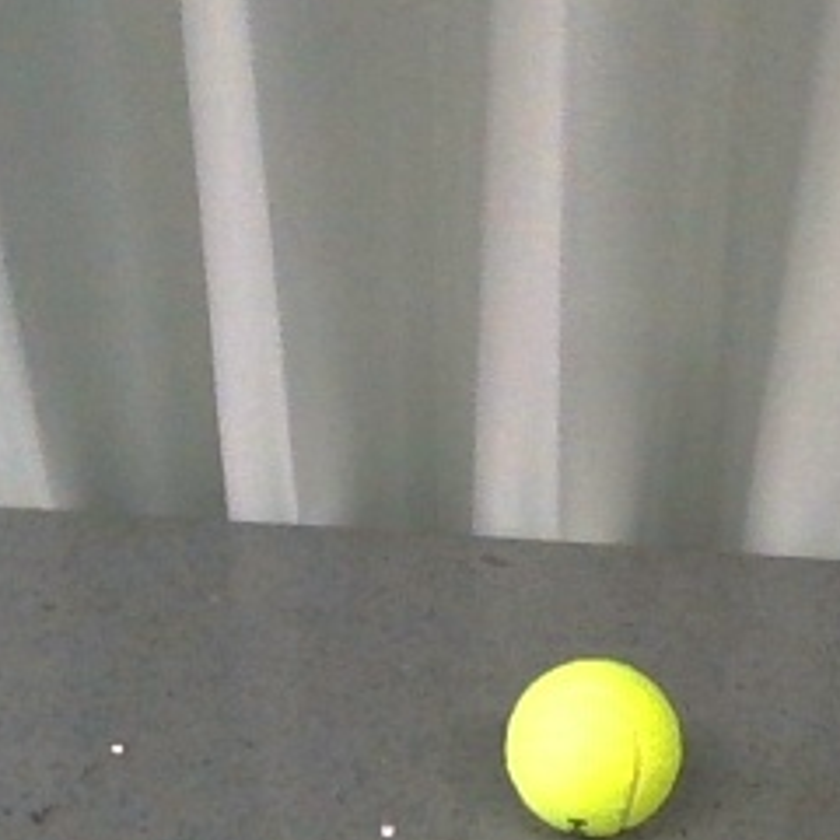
1. What's the actual width across the printed tennis ball at pixel (x=596, y=743)?
Options: 7 cm | 4 cm | 10 cm | 3 cm
7 cm
2. How far off is the printed tennis ball at pixel (x=596, y=743) from whoever took this picture?
Options: 51 cm | 28 cm
51 cm
